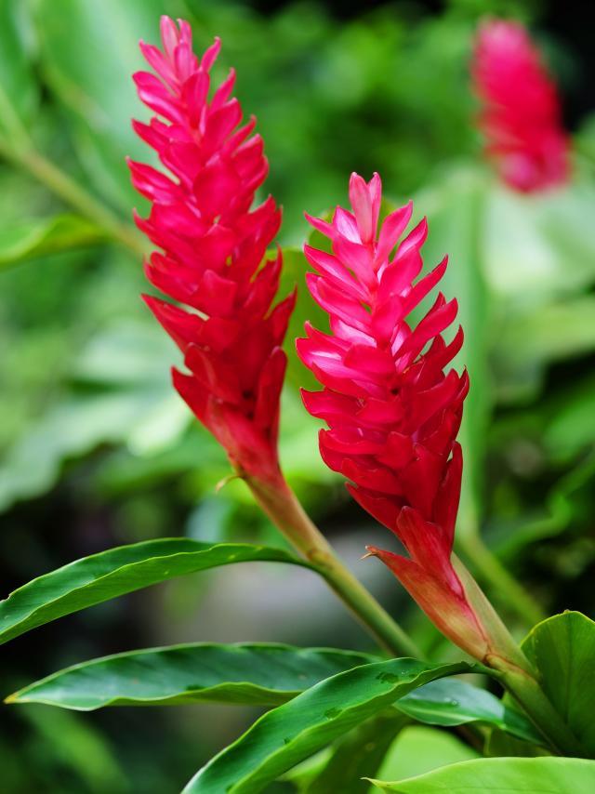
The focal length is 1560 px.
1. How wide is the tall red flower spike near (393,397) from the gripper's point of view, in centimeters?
I'd say 5.8 cm.
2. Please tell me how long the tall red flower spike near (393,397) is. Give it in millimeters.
It's 184 mm long.
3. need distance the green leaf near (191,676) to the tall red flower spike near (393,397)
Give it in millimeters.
Roughly 167 mm.
